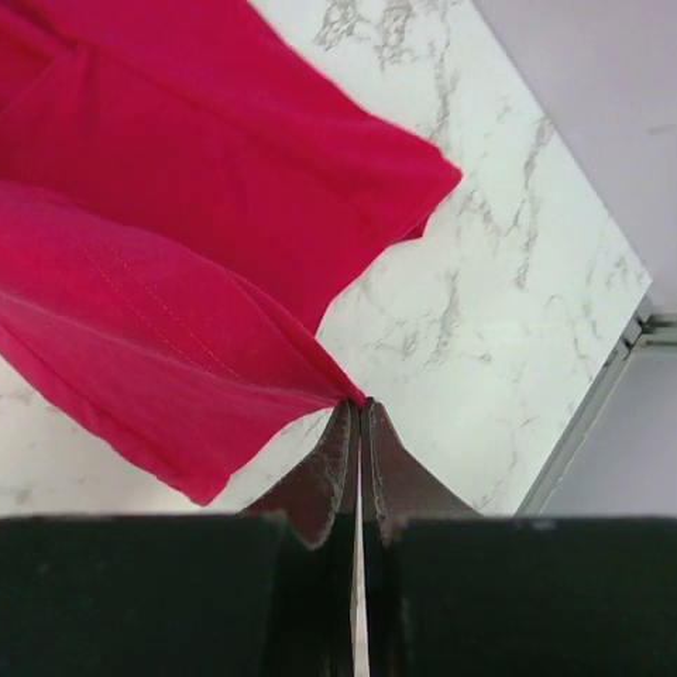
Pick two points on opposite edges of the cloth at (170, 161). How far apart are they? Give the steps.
Actual span ≈ 24.8 cm
Edge pixels: (13, 364), (271, 31)
Span in pixels = √((271 − 13)² + (364 − 31)²) = 421 px
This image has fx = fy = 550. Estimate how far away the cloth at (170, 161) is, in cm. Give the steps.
Depth = focal length × actual span ÷ span in pixels = 550 × 24.8 ÷ 421 = 32.4 cm
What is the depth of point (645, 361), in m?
0.574
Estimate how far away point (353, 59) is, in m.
0.381
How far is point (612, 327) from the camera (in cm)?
51.9
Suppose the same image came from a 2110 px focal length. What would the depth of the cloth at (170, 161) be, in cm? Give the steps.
Depth = focal length × actual span ÷ span in pixels = 2110 × 24.8 ÷ 421 = 124.3 cm
